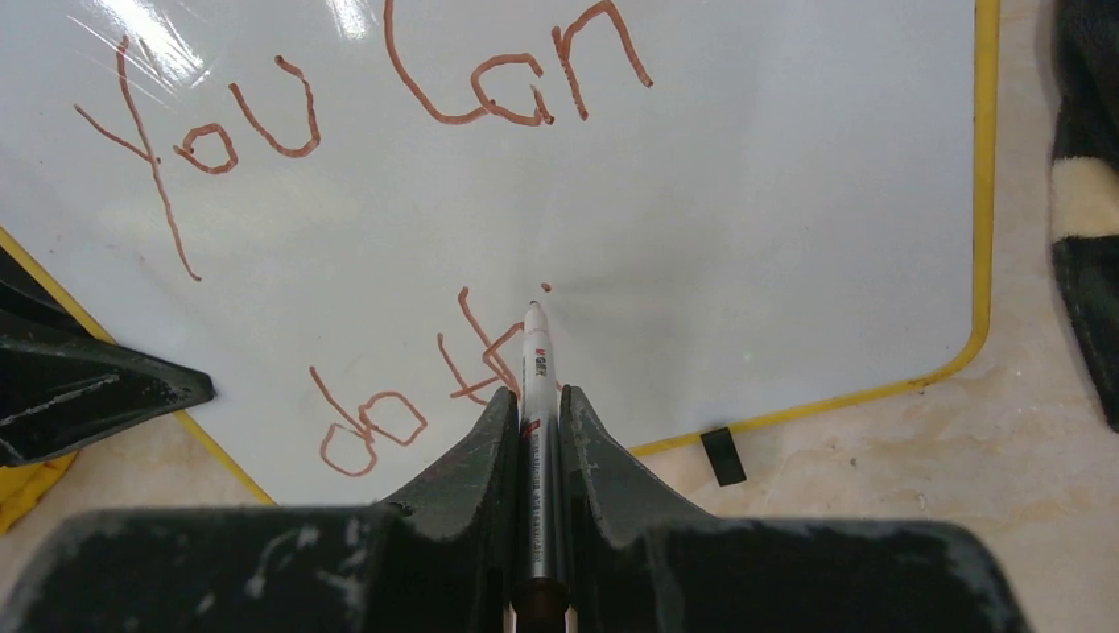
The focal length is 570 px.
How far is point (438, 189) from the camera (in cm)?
20.2
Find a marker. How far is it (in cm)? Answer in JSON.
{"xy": [541, 596], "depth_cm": 8.1}
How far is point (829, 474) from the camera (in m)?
0.264
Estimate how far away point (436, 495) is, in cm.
8.1
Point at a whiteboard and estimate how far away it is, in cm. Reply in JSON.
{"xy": [685, 161], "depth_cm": 19.5}
